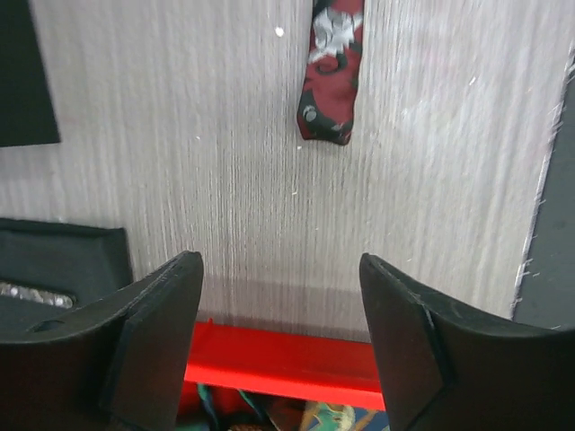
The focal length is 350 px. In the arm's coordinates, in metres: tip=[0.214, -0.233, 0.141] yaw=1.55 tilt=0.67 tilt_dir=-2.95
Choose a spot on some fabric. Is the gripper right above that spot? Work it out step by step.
Fabric: pixel (332, 72)
Where the gripper would land: (309, 204)
Gap right in the image ≈ 0.016 m
Gap up in the image ≈ 0.090 m
Image right, in the arm's axes = (cos(yaw), sin(yaw)) = (cos(1.55), sin(1.55)) = (0.021, 1.000)
Image up, in the arm's axes = (-sin(yaw), cos(yaw)) = (-1.000, 0.021)
Move = gap right × image right + gap up × image up = 0.016 × (0.021, 1.000) + 0.090 × (-1.000, 0.021) = (-0.090, 0.018) m
Target = tip + move = (0.214, -0.233) + (-0.090, 0.018) = (0.124, -0.215) m
Distance to move = √((-0.090)² + 0.018²) = 0.092 m
Lined up (within 0.02 m)? 0.092 ≥ 0.02, so no
